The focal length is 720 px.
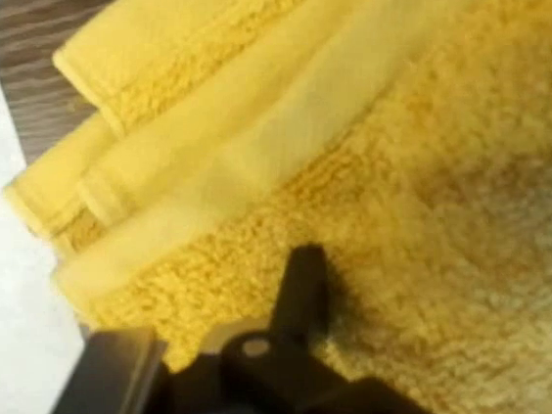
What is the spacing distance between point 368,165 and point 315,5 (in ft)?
0.11

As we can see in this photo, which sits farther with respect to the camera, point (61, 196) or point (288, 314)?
point (61, 196)

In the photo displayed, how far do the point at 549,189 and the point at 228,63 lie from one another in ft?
0.23

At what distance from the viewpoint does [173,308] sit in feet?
0.57

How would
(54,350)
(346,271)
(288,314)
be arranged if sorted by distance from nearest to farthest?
1. (288,314)
2. (346,271)
3. (54,350)

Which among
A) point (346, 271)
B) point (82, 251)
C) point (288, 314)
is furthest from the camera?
point (82, 251)

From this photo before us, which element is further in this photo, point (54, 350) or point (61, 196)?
point (54, 350)

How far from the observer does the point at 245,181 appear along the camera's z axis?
6.10 inches

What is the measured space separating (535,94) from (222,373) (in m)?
0.07

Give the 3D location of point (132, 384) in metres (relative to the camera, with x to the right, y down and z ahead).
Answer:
(-0.020, 0.025, 0.108)

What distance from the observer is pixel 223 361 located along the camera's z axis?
0.12 meters

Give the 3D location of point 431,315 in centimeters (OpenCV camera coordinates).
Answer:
(3.2, 2.3, 14.7)

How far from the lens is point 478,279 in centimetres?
14.0

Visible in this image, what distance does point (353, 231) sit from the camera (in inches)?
5.92

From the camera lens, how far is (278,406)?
0.330 ft

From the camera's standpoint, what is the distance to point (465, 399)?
15.0 cm

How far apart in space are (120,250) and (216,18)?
5.8 cm

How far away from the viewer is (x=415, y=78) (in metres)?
0.13

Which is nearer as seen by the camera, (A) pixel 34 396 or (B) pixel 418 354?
(B) pixel 418 354

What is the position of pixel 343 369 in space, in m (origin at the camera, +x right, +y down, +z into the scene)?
(0.015, 0.036, 0.161)

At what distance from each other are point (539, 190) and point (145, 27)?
0.300 feet

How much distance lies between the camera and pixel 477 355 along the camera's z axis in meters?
0.14
